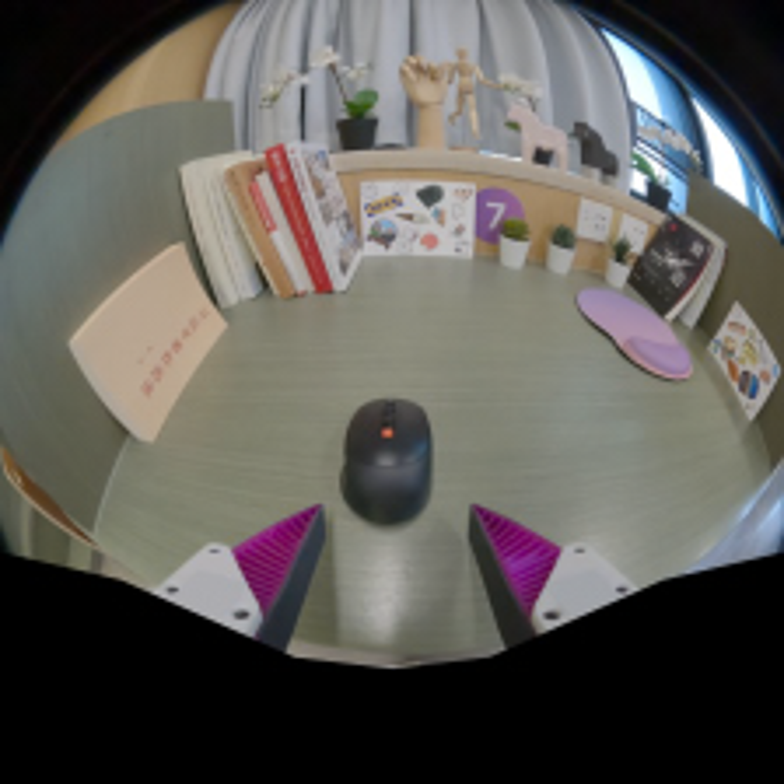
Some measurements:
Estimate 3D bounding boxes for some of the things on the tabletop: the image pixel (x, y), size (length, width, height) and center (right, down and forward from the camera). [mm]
1. black computer mouse: [390, 449], [95, 63, 35], [-1, 48, 224] mm

